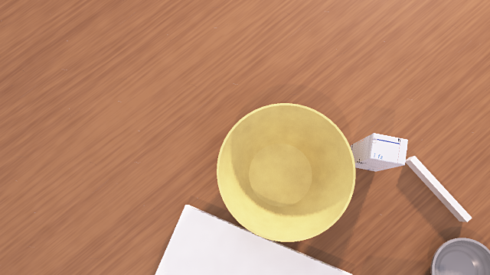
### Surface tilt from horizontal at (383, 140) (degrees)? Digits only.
0

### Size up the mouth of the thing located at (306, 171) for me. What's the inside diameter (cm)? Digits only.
16.4

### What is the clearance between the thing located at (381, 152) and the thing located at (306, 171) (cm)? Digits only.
1.4

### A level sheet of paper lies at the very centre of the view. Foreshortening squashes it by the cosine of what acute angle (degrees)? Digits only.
10

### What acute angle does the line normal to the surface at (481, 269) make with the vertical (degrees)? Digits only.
34

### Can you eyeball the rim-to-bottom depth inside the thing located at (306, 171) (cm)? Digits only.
7.3

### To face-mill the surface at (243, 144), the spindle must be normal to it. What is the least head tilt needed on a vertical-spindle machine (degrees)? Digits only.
62

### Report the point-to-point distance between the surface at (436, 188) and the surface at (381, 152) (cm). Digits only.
13.6

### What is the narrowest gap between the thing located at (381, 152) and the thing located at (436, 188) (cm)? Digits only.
3.9

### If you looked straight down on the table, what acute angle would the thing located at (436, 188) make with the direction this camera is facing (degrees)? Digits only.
39

